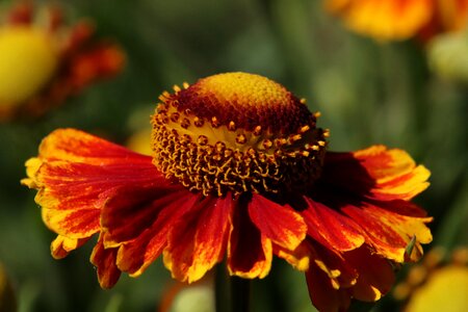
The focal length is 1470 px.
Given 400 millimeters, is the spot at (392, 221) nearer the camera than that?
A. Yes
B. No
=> A.
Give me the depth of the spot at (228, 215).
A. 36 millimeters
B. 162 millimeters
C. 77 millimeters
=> B.
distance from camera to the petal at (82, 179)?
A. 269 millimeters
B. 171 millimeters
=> B.
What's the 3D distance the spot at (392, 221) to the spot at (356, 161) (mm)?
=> 14 millimeters
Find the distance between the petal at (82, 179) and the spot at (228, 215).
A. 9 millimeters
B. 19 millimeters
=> B.
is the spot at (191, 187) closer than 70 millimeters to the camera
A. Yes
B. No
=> B.
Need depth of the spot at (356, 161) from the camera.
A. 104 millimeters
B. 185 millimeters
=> B.
